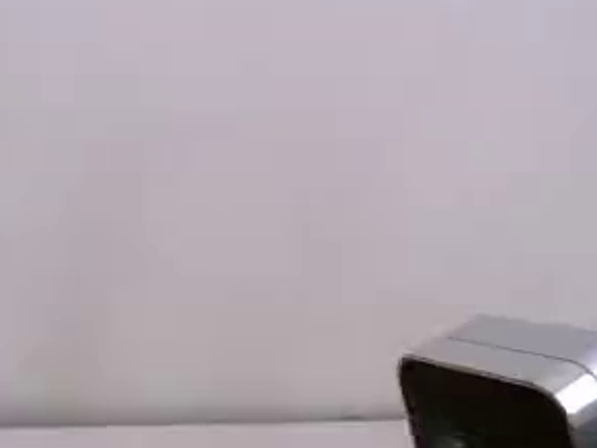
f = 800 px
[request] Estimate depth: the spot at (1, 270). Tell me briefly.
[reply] The depth of the spot at (1, 270) is 20.2 in.
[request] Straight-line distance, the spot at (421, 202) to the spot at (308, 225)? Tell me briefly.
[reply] Taking depth into account, the spot at (421, 202) and the spot at (308, 225) are 5.0 in apart.
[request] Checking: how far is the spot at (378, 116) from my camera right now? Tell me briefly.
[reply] The range from the camera to the spot at (378, 116) is 25.1 in.
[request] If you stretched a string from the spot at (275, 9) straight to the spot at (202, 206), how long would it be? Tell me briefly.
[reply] Between the spot at (275, 9) and the spot at (202, 206), the distance is 5.9 in.
